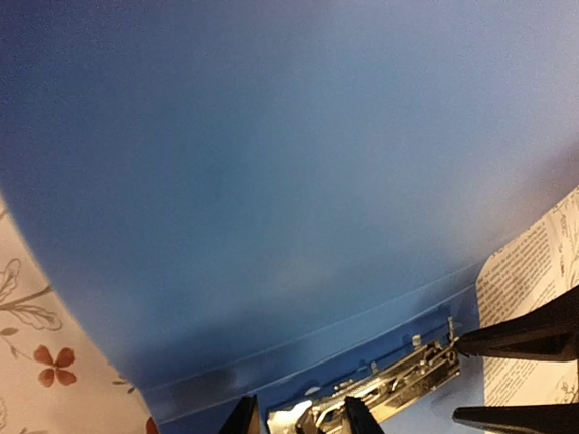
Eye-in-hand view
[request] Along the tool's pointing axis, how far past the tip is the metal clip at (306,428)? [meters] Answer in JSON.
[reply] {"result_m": 0.008}
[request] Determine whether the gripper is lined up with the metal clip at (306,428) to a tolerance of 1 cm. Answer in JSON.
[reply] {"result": false}
